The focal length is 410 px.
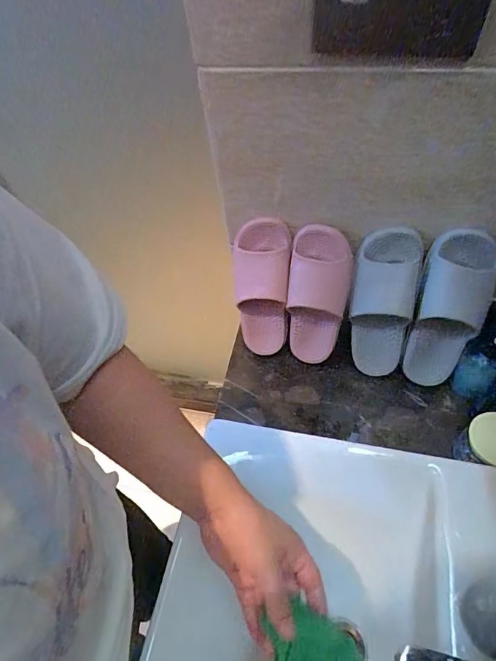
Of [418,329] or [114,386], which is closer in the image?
[114,386]

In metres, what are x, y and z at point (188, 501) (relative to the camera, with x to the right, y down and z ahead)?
(-0.057, 0.164, 0.393)

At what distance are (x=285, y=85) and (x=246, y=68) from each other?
0.058 metres

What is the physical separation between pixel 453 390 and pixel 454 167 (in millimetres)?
365

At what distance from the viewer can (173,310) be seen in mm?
769

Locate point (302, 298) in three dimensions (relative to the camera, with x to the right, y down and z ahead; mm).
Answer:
(89, -53, 674)

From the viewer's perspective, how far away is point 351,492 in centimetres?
56.9

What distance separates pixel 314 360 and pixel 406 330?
17.4cm

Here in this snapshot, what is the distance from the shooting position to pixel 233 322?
0.757m

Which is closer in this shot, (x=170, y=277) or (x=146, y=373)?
(x=146, y=373)

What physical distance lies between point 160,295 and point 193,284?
0.233 feet

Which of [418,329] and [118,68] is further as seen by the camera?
[418,329]

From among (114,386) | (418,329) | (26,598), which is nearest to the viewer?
(26,598)

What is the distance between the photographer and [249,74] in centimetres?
49.7

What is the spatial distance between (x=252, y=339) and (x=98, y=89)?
46.6cm

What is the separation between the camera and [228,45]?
44.7cm

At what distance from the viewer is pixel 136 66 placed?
41.3cm

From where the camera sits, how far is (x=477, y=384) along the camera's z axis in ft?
2.233

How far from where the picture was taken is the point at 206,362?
82.3cm

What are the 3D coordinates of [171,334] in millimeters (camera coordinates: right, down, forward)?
(-149, 8, 800)

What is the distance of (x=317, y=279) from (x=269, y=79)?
0.978 feet

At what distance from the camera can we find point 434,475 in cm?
53.9

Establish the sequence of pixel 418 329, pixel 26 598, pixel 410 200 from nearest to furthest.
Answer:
pixel 26 598
pixel 410 200
pixel 418 329
